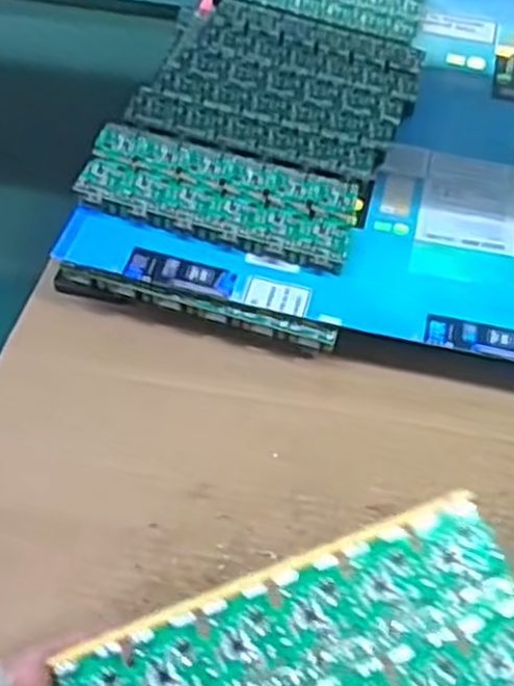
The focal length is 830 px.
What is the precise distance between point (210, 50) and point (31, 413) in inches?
13.49

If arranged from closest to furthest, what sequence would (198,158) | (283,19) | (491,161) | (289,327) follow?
(289,327), (198,158), (491,161), (283,19)

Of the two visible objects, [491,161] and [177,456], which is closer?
[177,456]

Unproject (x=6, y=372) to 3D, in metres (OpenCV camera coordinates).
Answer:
(-0.156, 0.019, 0.520)

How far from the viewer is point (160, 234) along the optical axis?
542 millimetres

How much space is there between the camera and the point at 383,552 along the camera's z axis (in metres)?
0.322

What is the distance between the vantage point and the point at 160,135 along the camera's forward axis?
1.953 ft

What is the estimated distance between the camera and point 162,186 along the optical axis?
55.4 cm

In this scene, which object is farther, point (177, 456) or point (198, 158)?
point (198, 158)

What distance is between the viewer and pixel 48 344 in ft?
1.760

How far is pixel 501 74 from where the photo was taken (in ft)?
2.432

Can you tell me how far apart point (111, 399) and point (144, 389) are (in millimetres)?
22

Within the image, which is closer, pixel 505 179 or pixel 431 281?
pixel 431 281

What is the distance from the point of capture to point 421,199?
604 millimetres

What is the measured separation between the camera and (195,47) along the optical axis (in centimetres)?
68.8

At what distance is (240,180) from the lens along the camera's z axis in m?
0.572

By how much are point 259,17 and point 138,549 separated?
488 mm

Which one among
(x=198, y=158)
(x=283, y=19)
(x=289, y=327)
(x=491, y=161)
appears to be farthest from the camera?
(x=283, y=19)

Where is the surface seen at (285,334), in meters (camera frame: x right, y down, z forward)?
(0.017, -0.005, 0.517)

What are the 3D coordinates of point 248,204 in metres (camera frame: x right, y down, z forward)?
(-0.005, -0.090, 0.552)

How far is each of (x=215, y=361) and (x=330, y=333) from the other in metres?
0.079

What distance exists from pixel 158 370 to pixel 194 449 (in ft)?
0.211

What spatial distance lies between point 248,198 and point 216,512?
0.703ft
